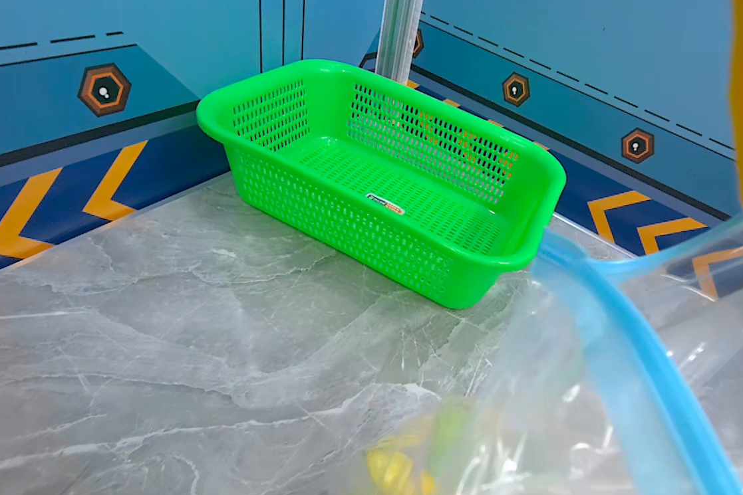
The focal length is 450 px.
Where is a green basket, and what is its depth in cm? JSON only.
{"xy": [395, 176], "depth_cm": 62.5}
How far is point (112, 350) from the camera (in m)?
0.350
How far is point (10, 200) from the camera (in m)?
0.385
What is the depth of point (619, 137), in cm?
64.1
